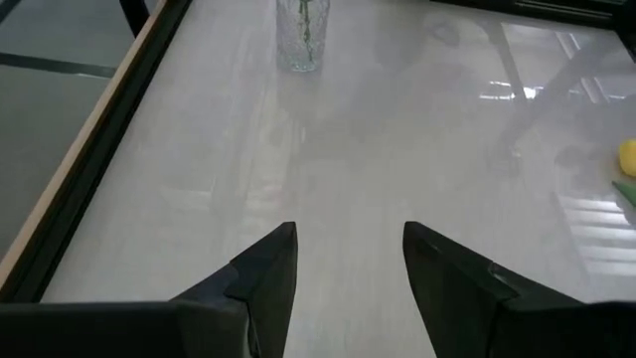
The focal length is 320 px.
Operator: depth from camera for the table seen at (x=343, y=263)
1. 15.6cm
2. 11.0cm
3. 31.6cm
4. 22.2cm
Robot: 3.
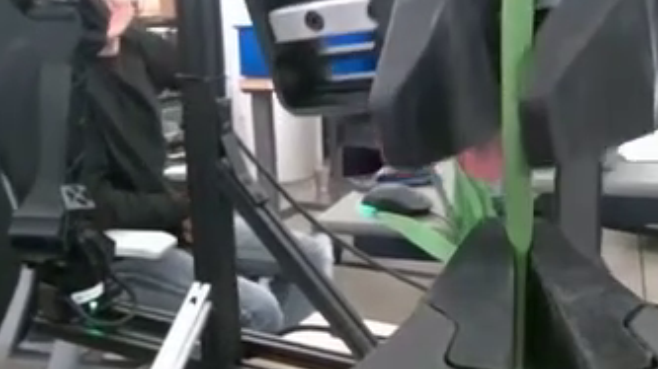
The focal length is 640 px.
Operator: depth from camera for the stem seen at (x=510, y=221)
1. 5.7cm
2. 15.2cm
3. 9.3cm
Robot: 3.
